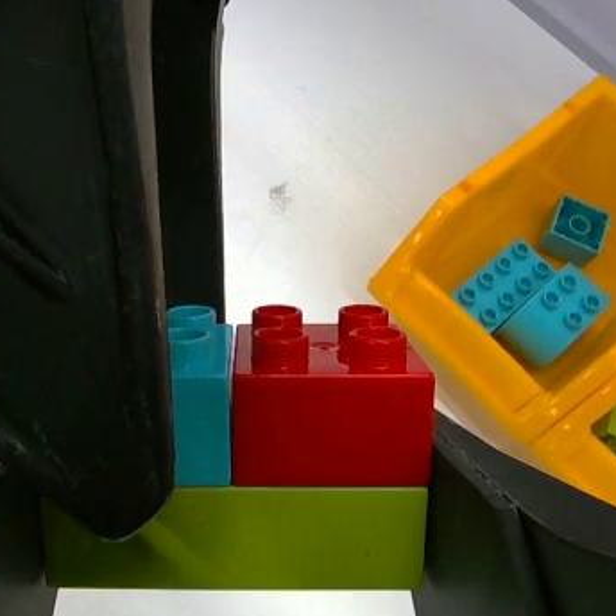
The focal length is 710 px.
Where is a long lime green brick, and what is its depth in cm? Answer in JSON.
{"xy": [215, 536], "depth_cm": 11.6}
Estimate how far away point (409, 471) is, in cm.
11.2
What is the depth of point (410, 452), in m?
0.112
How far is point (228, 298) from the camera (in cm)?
41.7
